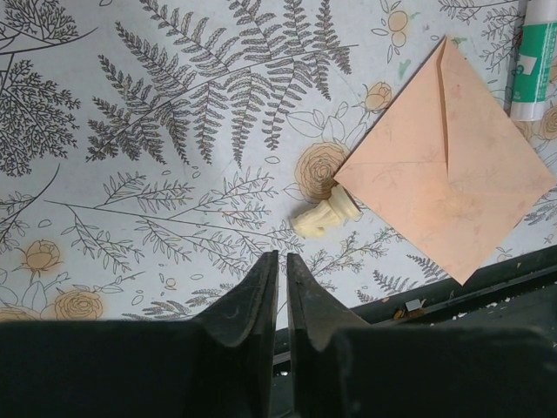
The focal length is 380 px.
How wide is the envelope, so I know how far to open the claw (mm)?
111 millimetres
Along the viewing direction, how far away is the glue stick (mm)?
246 millimetres
